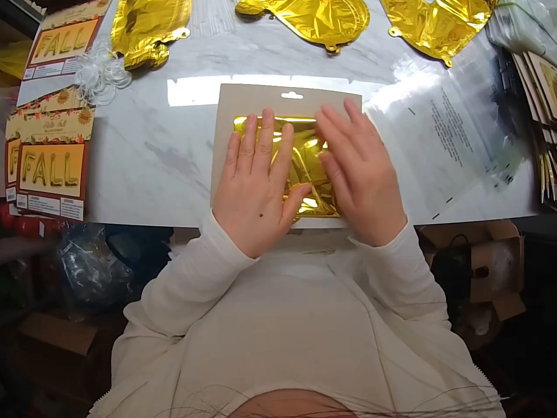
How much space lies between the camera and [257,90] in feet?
1.08

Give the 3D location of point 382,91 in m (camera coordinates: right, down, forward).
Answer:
(0.148, -0.165, 0.336)

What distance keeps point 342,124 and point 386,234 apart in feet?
0.44

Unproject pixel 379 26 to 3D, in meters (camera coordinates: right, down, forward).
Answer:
(0.159, -0.284, 0.328)

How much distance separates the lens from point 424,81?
0.34m

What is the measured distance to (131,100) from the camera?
320 millimetres

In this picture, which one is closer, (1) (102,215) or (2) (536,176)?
(1) (102,215)

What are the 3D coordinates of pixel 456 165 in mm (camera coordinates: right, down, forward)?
(280, -65, 352)

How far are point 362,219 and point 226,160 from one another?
0.577 ft

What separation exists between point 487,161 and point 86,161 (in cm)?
62.9

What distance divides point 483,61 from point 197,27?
20.07 inches

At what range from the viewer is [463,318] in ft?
2.46

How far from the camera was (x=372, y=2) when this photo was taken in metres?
0.33

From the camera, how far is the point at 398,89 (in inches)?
13.30

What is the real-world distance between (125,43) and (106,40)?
46 mm

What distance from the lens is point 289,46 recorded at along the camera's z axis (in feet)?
1.07

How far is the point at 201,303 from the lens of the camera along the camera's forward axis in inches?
12.64

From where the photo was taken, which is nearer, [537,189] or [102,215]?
[102,215]

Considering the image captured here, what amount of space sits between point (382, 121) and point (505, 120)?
286 millimetres

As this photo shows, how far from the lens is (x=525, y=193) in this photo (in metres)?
0.37
